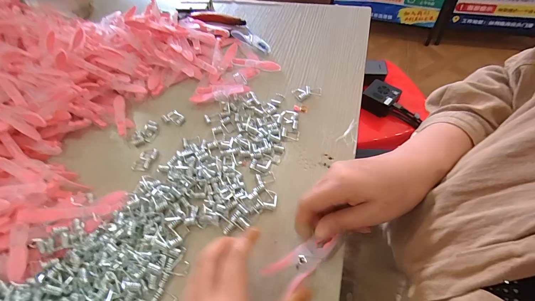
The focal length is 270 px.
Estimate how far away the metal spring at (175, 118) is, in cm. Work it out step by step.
Opposite edges: (169, 112), (183, 123)
True size ≈ 2.5 cm
Apparent size = √((183 − 169)² + (123 − 112)²) = 18 px
Depth = focal length × true size ÷ apparent size = 270 × 2.5 ÷ 18 = 37.5 cm
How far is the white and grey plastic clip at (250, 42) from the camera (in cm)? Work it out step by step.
Opposite edges: (230, 31), (270, 51)
True size ≈ 7.5 cm
Apparent size = √((270 − 230)² + (51 − 31)²) = 45 px
Depth = focal length × true size ÷ apparent size = 270 × 7.5 ÷ 45 = 45.0 cm
